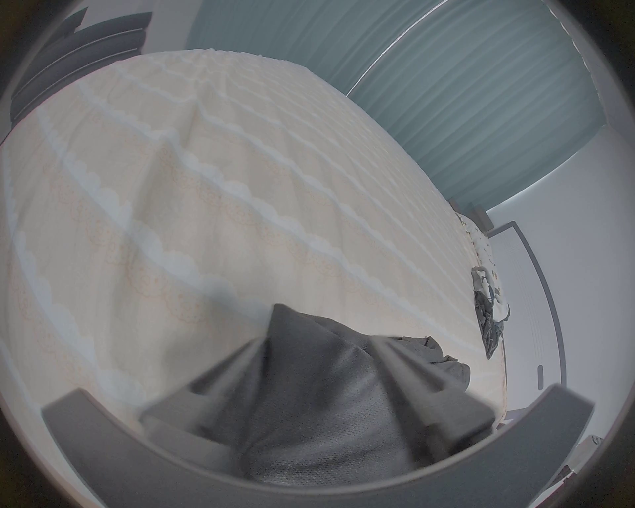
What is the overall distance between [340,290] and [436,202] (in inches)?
32.63

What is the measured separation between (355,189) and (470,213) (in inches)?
74.06

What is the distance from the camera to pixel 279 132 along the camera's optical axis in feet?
0.65

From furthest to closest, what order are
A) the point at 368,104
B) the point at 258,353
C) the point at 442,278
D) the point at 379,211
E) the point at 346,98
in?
the point at 368,104 → the point at 346,98 → the point at 442,278 → the point at 379,211 → the point at 258,353

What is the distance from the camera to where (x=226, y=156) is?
5.33 inches

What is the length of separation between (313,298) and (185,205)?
4.58 inches

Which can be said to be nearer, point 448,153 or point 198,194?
point 198,194

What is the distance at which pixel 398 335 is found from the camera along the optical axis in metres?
0.17

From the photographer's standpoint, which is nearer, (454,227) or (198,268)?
(198,268)

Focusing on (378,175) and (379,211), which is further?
(378,175)

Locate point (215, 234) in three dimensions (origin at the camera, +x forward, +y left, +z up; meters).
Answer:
(0.106, 0.069, 0.013)

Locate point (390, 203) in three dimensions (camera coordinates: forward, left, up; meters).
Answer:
(0.302, -0.137, 0.095)

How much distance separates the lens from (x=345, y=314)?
142 mm

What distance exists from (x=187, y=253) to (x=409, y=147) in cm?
159.9

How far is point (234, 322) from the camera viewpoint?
9.2 cm

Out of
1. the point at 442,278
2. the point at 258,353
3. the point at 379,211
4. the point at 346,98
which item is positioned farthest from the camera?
the point at 346,98

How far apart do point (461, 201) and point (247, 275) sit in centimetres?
204.3

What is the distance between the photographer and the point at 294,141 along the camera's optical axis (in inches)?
8.18

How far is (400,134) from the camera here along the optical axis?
1.10m

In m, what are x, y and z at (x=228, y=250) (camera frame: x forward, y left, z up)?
(0.108, 0.060, 0.002)

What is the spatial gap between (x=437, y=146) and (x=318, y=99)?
4.069ft

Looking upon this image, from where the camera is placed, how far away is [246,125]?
0.17 metres

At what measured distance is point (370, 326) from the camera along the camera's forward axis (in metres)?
0.15
